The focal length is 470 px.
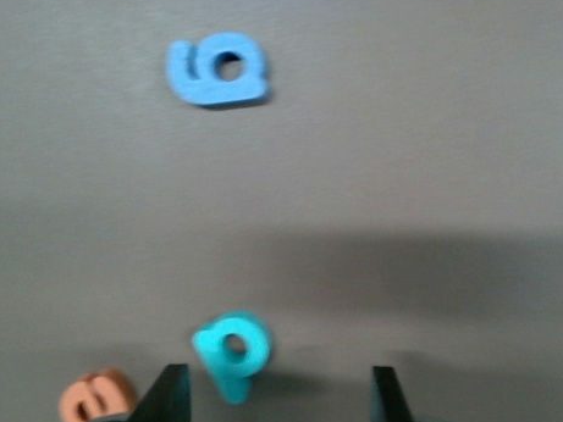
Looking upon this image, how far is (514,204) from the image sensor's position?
169 mm

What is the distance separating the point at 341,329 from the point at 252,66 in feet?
0.336

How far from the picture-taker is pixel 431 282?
175 millimetres

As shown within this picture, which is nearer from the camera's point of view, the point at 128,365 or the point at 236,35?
the point at 236,35

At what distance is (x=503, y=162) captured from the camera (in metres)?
0.168

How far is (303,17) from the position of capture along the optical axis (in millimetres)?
170

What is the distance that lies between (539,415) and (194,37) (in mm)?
195

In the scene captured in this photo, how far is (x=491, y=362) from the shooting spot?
176mm

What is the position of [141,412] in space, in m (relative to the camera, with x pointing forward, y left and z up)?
(0.127, 0.037, -0.054)

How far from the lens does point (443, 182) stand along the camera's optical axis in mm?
171

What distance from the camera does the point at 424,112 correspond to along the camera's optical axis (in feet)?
0.554

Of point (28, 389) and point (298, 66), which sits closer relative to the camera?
point (298, 66)

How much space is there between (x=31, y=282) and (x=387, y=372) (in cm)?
13.9

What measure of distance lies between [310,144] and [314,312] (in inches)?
2.51

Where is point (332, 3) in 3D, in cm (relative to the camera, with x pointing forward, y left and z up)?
(16.8, -1.8, 7.4)

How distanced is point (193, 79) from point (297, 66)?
0.037 meters

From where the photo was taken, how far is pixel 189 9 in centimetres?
17.3

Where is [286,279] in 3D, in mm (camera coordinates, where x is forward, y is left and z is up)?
(180, -2, -26)

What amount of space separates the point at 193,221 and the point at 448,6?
121mm

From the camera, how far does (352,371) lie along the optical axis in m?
0.181
